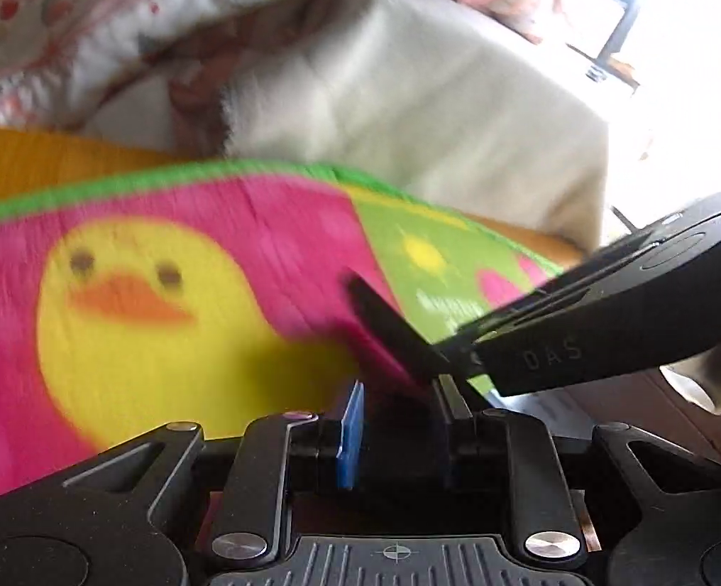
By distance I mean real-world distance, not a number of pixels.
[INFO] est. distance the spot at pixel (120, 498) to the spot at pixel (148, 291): 12.2 cm
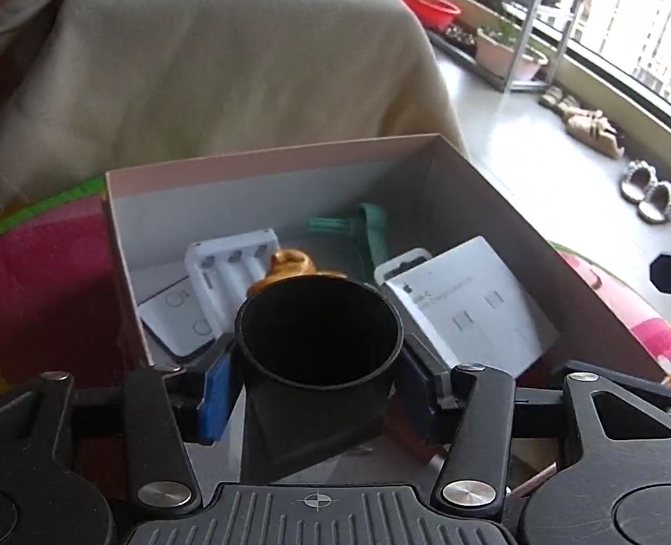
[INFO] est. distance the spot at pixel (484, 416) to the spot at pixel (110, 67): 27.9 cm
